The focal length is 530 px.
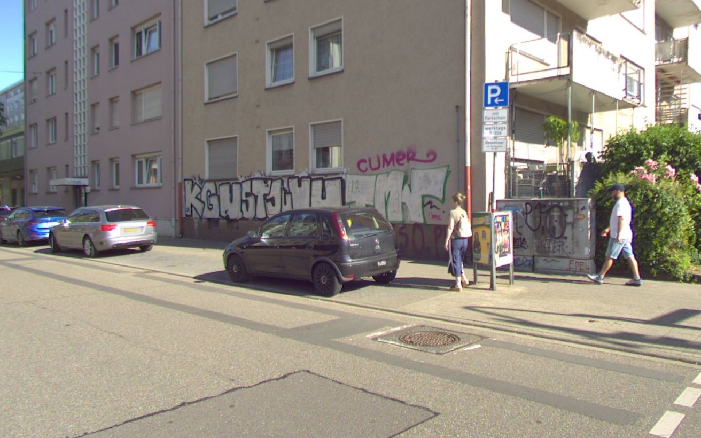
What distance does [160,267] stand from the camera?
1346 cm

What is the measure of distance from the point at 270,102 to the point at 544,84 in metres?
8.62

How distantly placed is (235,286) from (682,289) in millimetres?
7790

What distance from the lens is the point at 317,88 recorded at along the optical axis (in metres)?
15.3

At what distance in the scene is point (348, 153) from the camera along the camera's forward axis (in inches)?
568

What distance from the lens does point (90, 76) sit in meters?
27.1

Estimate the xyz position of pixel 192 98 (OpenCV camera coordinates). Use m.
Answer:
(-5.92, -4.44, 20.18)

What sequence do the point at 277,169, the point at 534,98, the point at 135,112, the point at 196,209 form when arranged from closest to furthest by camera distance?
1. the point at 534,98
2. the point at 277,169
3. the point at 196,209
4. the point at 135,112

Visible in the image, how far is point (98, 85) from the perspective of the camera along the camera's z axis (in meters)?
26.4

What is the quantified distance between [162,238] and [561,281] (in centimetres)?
1680

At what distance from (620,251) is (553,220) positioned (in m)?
1.67

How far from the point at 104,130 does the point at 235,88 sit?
35.2 feet

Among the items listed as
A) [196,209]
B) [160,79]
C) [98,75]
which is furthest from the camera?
[98,75]

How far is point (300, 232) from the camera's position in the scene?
1079cm

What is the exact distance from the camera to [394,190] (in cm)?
1334

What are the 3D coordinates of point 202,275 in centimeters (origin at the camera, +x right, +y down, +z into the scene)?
(-322, 118, 1186)

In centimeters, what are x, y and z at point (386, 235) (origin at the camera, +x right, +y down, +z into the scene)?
(63, 27, 916)

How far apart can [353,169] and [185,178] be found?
897 cm

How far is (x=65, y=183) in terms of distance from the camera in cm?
2679

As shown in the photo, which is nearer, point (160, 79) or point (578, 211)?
point (578, 211)

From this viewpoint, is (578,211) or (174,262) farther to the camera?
(174,262)

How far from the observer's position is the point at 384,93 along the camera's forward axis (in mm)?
13450

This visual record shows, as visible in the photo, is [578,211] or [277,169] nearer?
[578,211]
